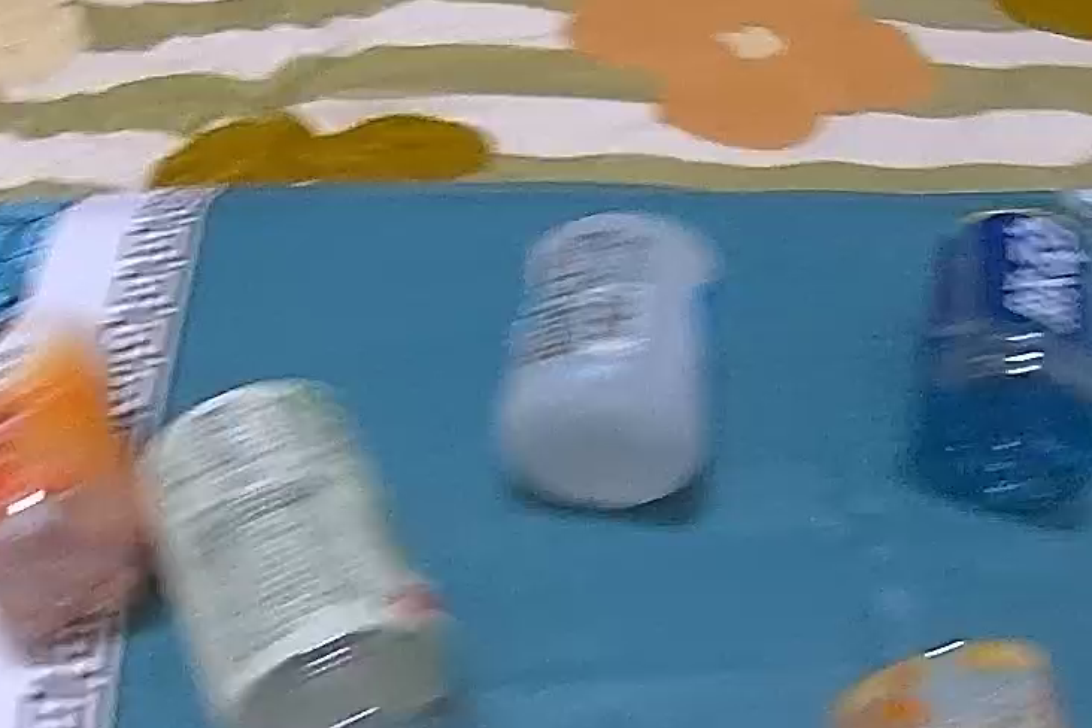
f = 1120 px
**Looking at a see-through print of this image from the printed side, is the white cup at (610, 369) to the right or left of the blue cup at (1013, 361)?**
left

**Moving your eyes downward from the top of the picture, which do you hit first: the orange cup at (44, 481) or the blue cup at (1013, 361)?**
the blue cup

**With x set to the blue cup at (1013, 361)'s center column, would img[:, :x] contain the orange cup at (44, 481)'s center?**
yes

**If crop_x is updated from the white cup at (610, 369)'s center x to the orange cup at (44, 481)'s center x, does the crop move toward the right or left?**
left

